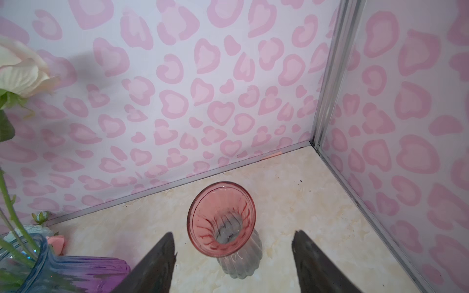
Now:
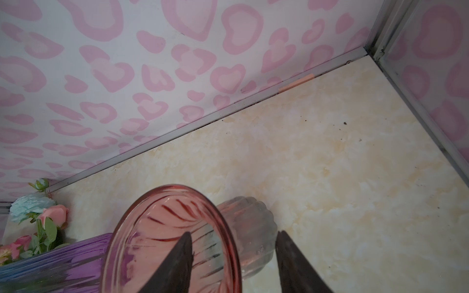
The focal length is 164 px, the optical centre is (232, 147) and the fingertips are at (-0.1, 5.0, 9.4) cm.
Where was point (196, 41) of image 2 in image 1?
[218, 125]
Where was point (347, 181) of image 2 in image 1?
[304, 215]
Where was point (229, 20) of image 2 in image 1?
[238, 119]
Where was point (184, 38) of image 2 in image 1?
[212, 123]
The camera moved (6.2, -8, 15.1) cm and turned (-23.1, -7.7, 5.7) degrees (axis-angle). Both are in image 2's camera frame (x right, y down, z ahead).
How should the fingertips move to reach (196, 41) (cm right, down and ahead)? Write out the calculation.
In image 1: (218, 125)
Lens distortion: small
Without the rotation = (218, 125) rotated by (23.1, 7.7, -5.7) degrees = (234, 50)
Parallax in x = 234 - 196 = 38 px
Pixels from centre = 234 - 232 = 2 px
Depth = (focal length × move right - pixels from centre × move ahead) / parallax = (164 × 6.2 - 2 × 15.1) / 38 = (1016.8 - 30.2) / 38 = 986.6 / 38 = 26.0 cm
Right of the camera ≈ -5.8 cm
Down from the camera ≈ -15.7 cm
From the fingertips = (right, down, depth) - fingertips = (-5.8, -15.7, 26.0) - (-0.1, 5.0, 9.4) = (-5.7, -20.7, 16.6) cm
Between the fingers? no
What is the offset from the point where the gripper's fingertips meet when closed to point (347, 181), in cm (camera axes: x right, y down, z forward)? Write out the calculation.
In image 1: (304, 215)
Lens distortion: small, but non-square pixels can throw off triangulation
Estimated depth ≈ 26.2 cm
Right of the camera ≈ 18.4 cm
Down from the camera ≈ 5.1 cm
From the fingertips = (right, down, depth) - fingertips = (18.4, 5.1, 26.2) - (-0.1, 5.0, 9.4) = (18.5, 0.1, 16.8) cm
Between the fingers? no
